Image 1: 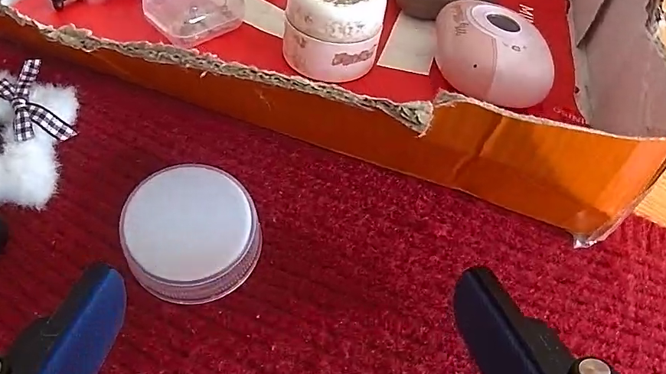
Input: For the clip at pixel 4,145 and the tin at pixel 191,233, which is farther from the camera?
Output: clip
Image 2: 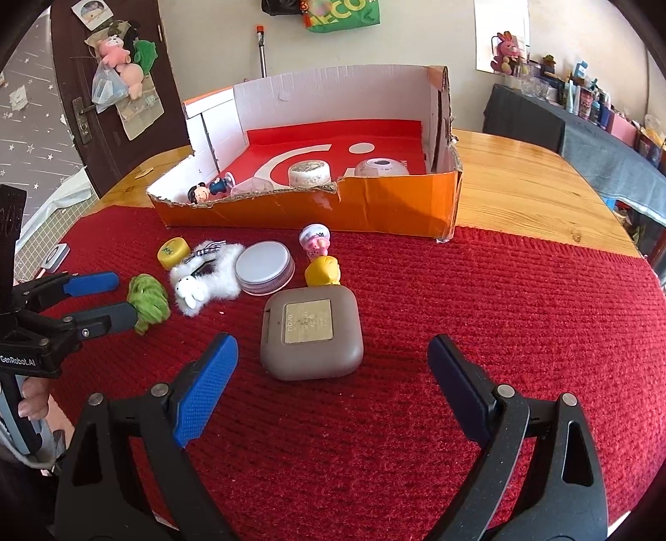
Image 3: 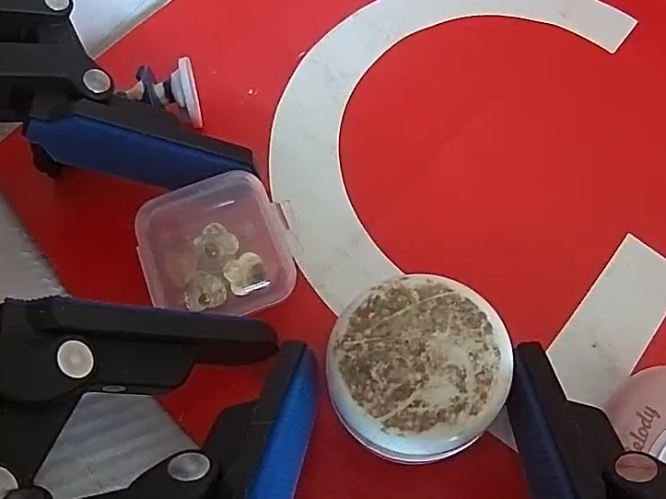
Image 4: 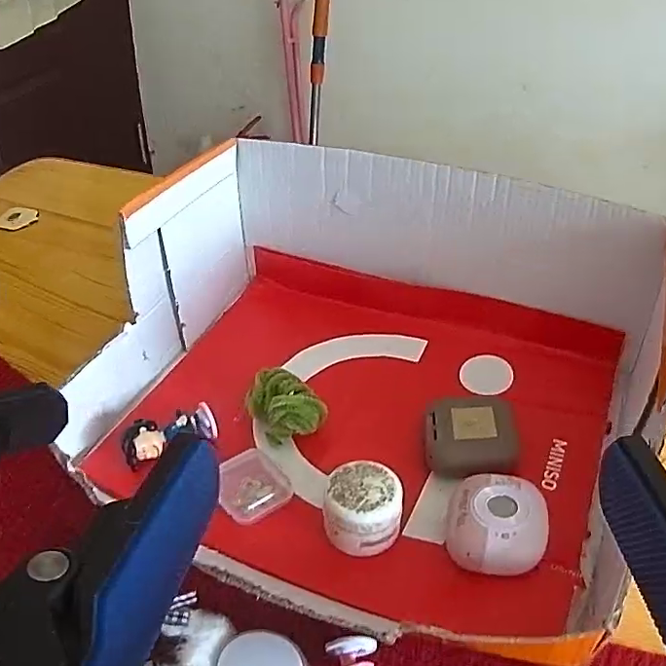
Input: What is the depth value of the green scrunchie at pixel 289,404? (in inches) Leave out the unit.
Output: 11.6
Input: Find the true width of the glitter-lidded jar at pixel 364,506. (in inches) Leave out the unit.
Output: 1.4
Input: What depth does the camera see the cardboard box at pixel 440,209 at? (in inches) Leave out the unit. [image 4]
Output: 14.0
